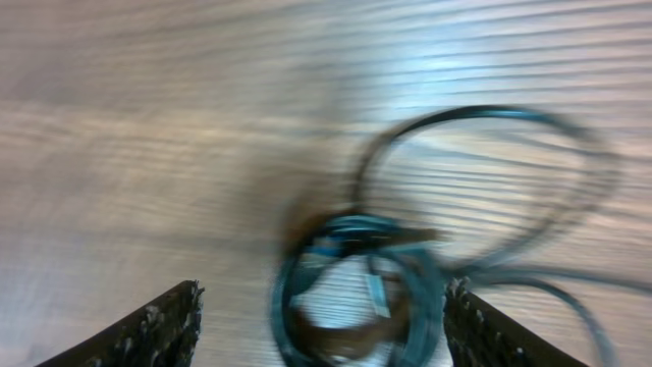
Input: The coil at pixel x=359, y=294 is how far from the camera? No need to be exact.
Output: 0.20 m
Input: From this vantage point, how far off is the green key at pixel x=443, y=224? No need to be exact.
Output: can't see any green key
